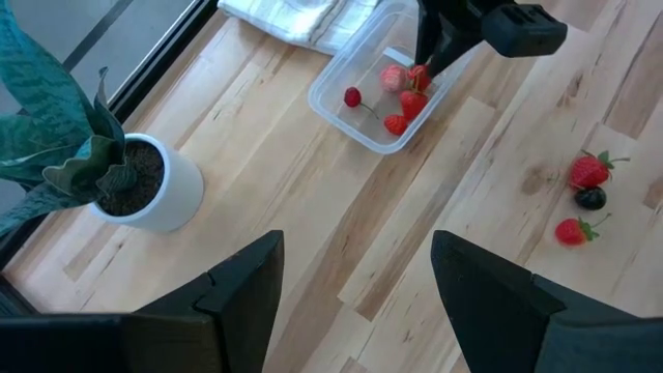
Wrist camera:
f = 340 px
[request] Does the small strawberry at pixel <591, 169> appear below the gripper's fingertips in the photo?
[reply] No.
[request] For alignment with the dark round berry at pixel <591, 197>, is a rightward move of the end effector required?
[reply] Yes
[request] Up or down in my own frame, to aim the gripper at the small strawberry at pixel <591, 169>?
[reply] It's down in the gripper's frame.
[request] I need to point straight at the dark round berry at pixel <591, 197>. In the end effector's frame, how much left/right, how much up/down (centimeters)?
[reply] Go 25.0cm right and 6.7cm down.
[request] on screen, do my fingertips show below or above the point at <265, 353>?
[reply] The fingertips appear above the point at <265, 353> in the picture.
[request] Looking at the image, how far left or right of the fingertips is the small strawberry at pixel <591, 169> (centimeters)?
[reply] About 25.0cm right.
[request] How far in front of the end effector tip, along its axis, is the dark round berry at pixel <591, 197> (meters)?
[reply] 0.219m along the approach axis.
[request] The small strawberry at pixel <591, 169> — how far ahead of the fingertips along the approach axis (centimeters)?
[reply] Close to 22.8cm.
